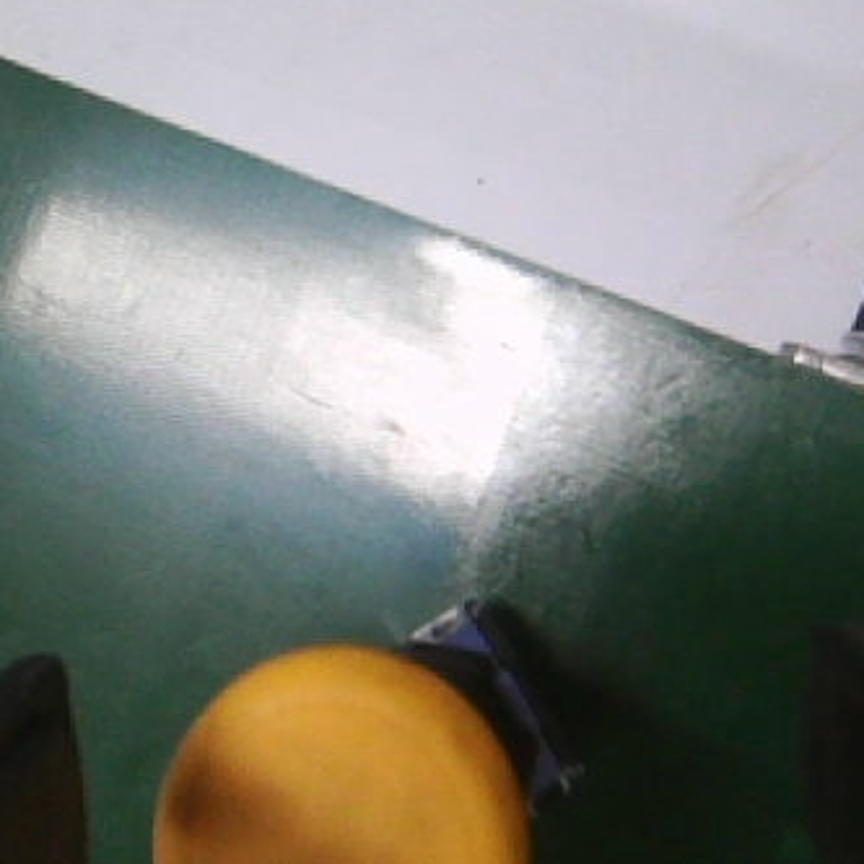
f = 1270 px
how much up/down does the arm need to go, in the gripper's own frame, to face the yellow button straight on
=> Down: 0.5 cm.
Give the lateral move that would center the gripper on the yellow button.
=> Left: 1.1 cm.
